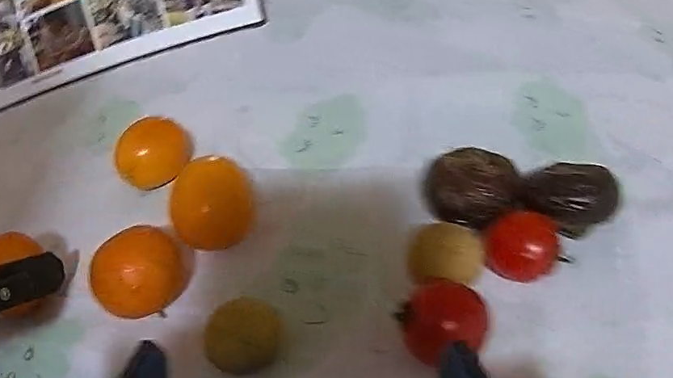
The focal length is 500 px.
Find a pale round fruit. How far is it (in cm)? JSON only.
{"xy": [442, 254], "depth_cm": 16.7}
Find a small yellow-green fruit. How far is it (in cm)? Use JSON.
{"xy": [244, 335], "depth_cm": 16.0}
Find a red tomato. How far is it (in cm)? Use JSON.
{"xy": [446, 321], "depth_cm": 14.5}
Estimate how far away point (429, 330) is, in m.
0.146
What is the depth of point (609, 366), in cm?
13.9
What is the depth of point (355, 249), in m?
0.202
